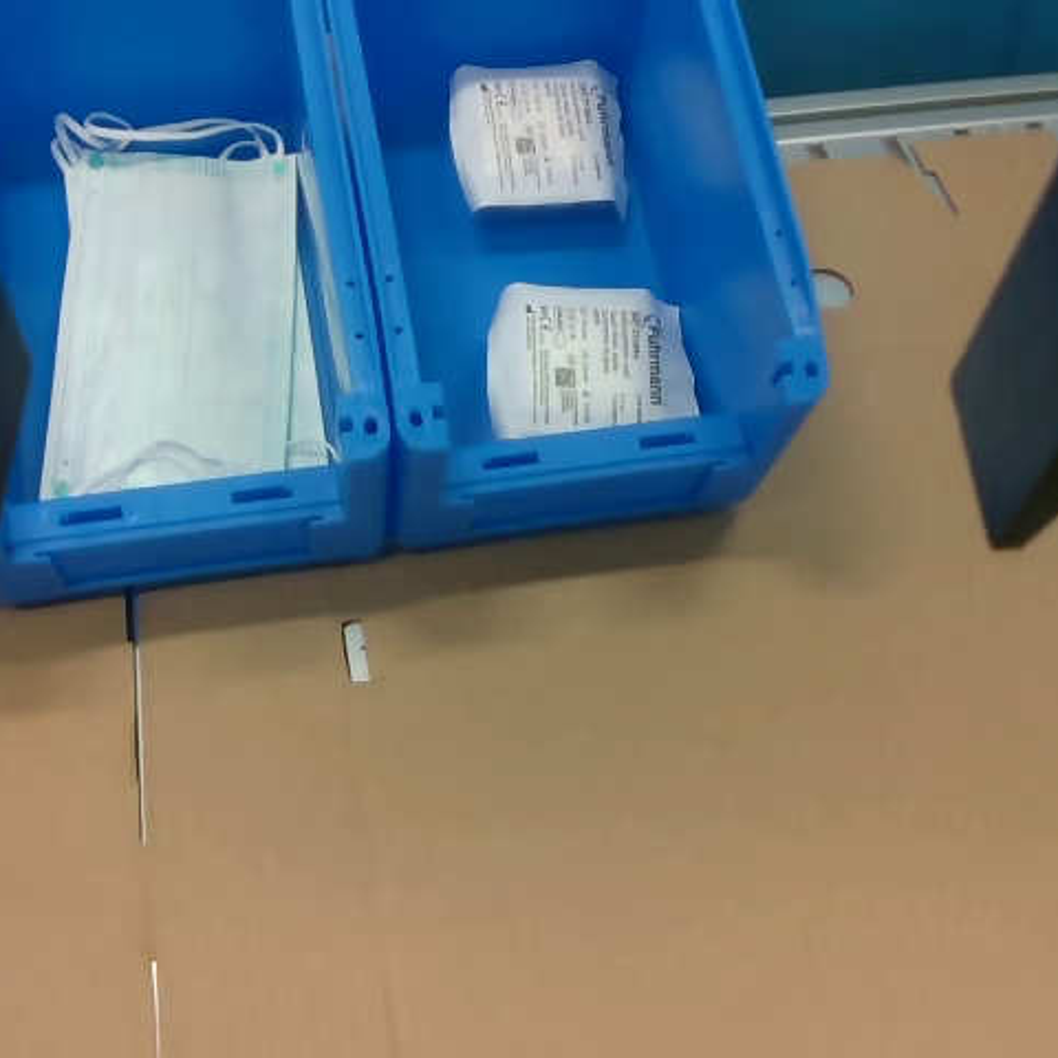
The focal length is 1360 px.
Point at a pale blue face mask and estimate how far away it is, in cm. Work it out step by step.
Pixel: (175, 307)
Edges: (61, 307), (305, 291)
Size in pixels = sqrt((305 - 61)**2 + (307 - 291)**2) = 245 px
True size ~ 10.0 cm
Depth = focal length * true size / size in pixels = 1360 * 10.0 / 245 = 55.5 cm
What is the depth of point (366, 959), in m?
0.453
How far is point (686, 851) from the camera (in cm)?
47.8
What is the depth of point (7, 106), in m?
0.590
